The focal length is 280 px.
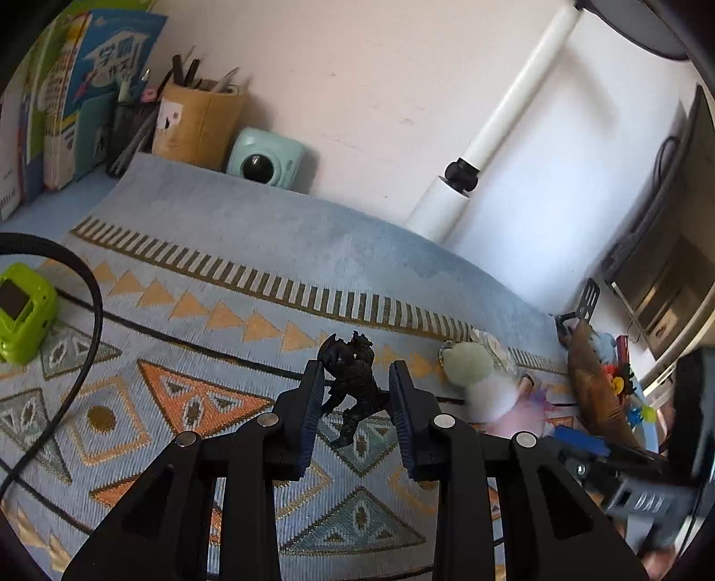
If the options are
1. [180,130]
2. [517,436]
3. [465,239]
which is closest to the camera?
[517,436]

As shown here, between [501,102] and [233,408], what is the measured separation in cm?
33.3

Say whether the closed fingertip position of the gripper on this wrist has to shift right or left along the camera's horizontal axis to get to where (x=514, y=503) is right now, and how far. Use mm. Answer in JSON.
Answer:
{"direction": "right", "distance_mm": 43}

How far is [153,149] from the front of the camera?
0.194 meters

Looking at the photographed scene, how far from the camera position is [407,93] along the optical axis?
24.7 centimetres

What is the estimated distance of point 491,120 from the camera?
8.07 inches

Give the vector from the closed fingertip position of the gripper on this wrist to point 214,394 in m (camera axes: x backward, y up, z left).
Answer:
(-0.001, -0.018, 0.077)

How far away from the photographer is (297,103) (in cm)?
25.4

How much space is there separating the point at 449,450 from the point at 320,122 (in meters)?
0.328

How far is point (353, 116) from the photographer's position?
10.52 inches

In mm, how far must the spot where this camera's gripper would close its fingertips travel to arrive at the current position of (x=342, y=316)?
92

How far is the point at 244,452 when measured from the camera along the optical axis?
0.063 metres

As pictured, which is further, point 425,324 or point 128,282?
point 425,324

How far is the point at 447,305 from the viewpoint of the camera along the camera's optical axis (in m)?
0.281

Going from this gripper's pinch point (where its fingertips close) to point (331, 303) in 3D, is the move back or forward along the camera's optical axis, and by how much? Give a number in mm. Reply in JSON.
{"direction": "forward", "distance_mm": 92}

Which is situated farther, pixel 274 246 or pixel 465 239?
pixel 465 239

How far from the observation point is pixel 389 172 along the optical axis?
31.4 centimetres

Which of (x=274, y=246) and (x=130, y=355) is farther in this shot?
(x=274, y=246)

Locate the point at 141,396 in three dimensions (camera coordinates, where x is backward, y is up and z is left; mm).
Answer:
(-108, -52, 113)

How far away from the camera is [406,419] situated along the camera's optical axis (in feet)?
0.275

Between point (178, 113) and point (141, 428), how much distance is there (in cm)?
25.0

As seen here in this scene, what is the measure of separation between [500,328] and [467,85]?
31.4 cm

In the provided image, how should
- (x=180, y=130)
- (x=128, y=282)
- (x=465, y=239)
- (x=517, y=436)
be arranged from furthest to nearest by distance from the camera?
(x=465, y=239) → (x=180, y=130) → (x=128, y=282) → (x=517, y=436)

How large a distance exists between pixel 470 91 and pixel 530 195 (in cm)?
17.9

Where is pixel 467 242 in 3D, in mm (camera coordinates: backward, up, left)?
(-382, 84, -169)

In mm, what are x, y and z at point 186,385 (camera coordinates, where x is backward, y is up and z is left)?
(-126, -48, 93)
